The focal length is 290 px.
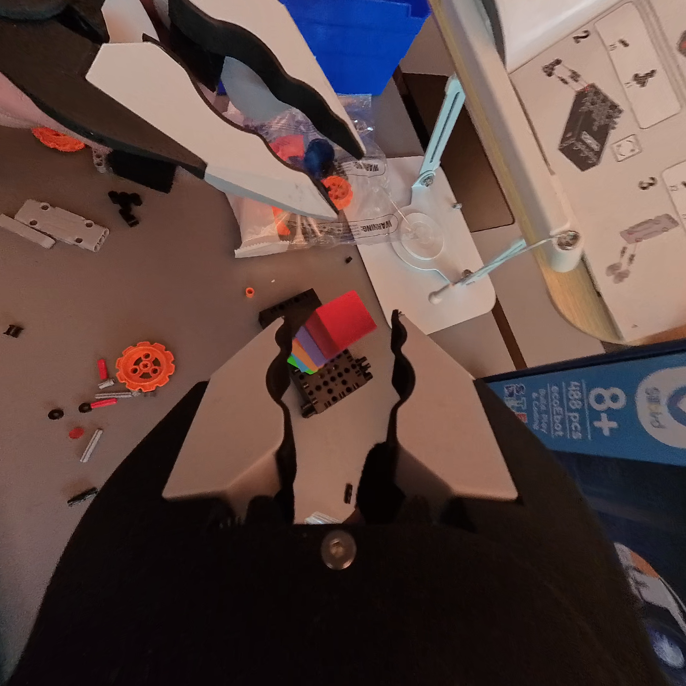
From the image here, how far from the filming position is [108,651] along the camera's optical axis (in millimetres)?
39

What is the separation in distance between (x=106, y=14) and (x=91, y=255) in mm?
199

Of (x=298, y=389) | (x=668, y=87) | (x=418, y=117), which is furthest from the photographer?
(x=418, y=117)

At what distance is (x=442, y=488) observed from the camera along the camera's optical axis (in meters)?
0.063

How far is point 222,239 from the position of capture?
0.290 m

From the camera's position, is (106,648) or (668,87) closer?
(106,648)

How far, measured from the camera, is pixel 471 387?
90mm

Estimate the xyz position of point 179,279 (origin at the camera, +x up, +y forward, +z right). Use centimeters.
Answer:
(5.8, 26.9, -14.9)

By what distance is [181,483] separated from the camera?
0.063 m

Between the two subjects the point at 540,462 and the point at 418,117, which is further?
the point at 418,117

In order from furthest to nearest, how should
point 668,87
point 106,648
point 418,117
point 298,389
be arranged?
1. point 418,117
2. point 298,389
3. point 668,87
4. point 106,648

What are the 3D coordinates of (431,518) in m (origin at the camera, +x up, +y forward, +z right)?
(-0.039, 0.065, 0.020)

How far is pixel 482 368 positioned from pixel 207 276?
12.73 inches

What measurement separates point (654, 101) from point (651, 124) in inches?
0.48

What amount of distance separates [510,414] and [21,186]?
0.381m

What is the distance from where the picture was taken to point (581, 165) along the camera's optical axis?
0.178m

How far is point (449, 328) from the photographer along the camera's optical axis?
1.169ft

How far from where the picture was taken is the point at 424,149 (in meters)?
0.420

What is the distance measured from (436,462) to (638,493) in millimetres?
186

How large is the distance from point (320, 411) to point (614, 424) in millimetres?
204

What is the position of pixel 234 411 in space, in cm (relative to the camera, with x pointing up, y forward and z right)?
(-1.9, 8.0, -2.9)

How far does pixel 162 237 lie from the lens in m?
0.272

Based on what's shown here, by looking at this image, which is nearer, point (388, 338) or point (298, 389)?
point (298, 389)
